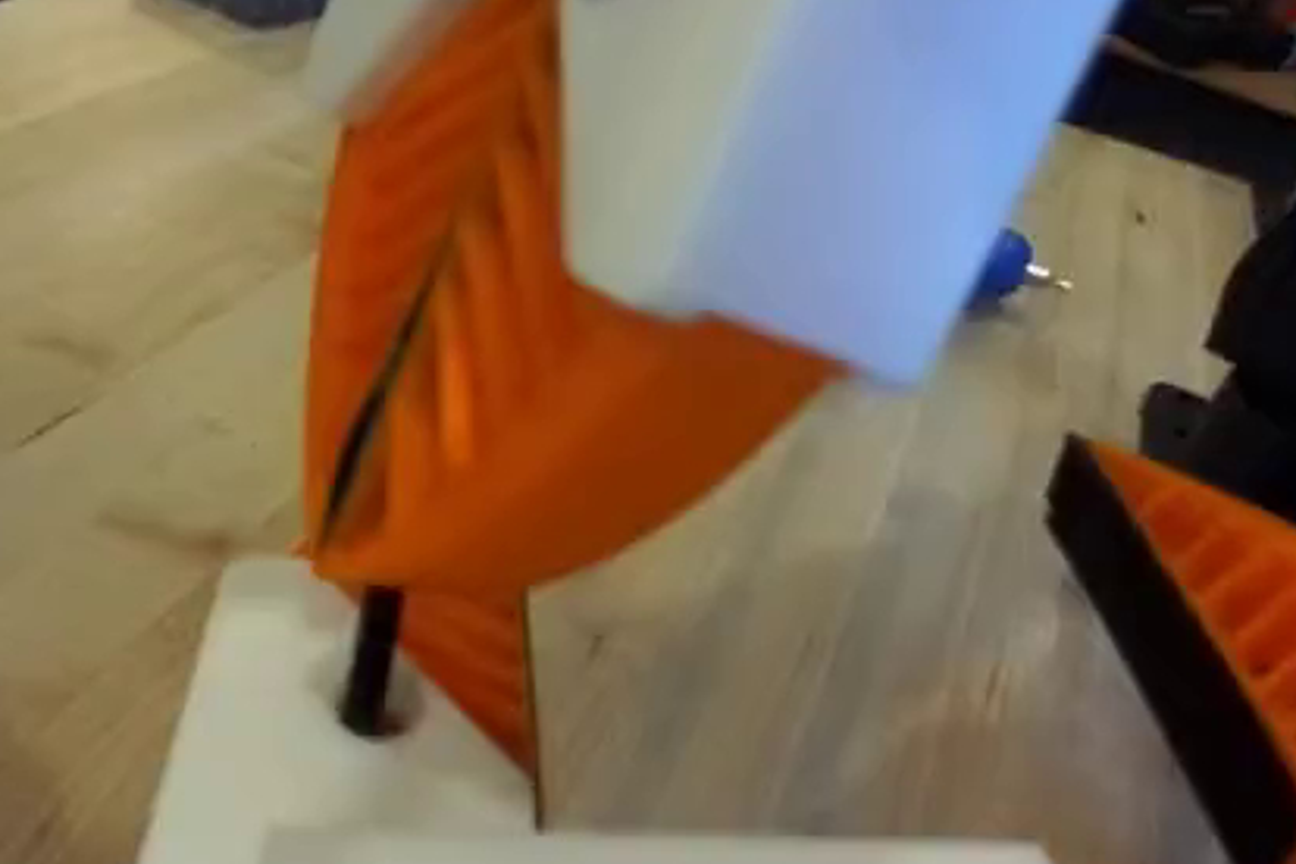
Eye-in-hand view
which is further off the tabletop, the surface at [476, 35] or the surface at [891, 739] The surface at [476, 35].
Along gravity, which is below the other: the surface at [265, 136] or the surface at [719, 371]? The surface at [265, 136].
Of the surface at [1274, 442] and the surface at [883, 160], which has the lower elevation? The surface at [1274, 442].
